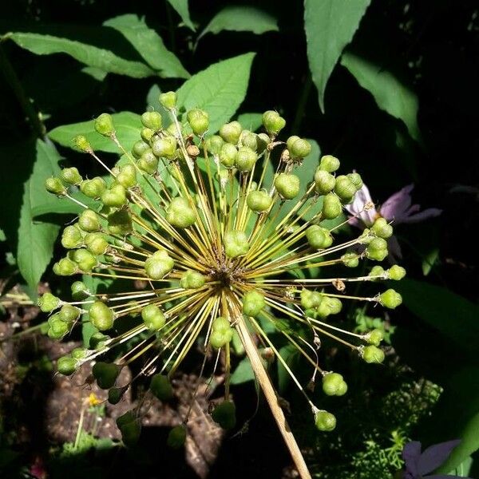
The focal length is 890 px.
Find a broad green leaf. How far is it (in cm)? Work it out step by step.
Pixel: (81, 53)
Opposite edges: (6, 34), (153, 73)
Span in pixels = sqrt((153 - 6)^2 + (73 - 34)^2) = 152 px
Physical span: about 5.8 cm
Distance from the camera = focal length * physical span / span in pixels = 890 * 5.8 / 152 = 34.0 cm
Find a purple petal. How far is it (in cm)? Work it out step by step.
Pixel: (359, 207)
Opposite edges: (362, 184), (366, 226)
Span in pixels = sqrt((366 - 362)^2 + (226 - 184)^2) = 42 px
Physical span: about 1.8 cm
Distance from the camera = focal length * physical span / span in pixels = 890 * 1.8 / 42 = 38.1 cm
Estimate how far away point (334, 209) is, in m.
0.277
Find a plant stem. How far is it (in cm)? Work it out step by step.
Pixel: (271, 399)
Opposite edges: (238, 319), (306, 477)
Span in pixels = sqrt((306 - 238)^2 + (477 - 319)^2) = 172 px
Physical span: about 5.1 cm
Distance from the camera = focal length * physical span / span in pixels = 890 * 5.1 / 172 = 26.4 cm
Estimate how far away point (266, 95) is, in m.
0.454
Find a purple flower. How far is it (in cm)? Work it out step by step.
Pixel: (388, 211)
Opposite edges: (346, 208), (438, 215)
Span in pixels = sqrt((438 - 346)^2 + (215 - 208)^2) = 92 px
Physical span: about 4.0 cm
Distance from the camera = focal length * physical span / span in pixels = 890 * 4.0 / 92 = 38.7 cm
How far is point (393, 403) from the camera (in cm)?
46.3
